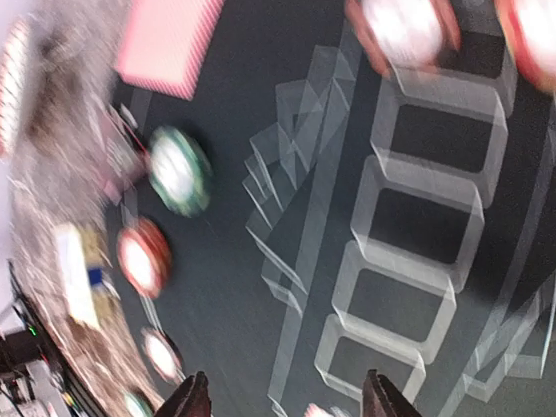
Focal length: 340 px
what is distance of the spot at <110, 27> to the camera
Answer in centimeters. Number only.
24.8
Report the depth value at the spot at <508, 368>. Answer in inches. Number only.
4.2
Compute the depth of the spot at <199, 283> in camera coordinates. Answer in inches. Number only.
7.9
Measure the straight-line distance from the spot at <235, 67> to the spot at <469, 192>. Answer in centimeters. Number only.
12.9
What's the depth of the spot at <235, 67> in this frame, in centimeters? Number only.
17.1
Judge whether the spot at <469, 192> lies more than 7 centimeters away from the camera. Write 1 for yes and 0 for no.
1
